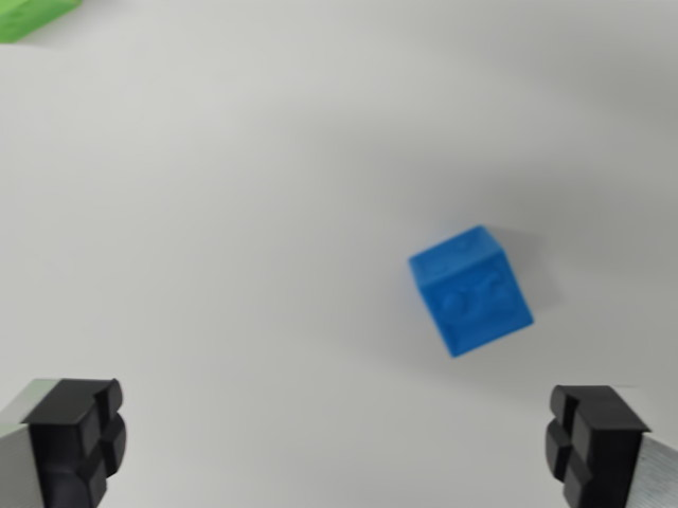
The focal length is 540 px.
Is less or more of the blue cube at (464,277) found on the photo's left half than on its right half?
Options: more | less
Answer: less
If you push the green cube at (22,16) toward the centre of the photo, on which side of it are you, left or right?
Options: left | right
Answer: left
Would a right-to-left scan of this photo reach the green cube at (22,16) before the blue cube at (464,277)?
Options: no | yes
Answer: no
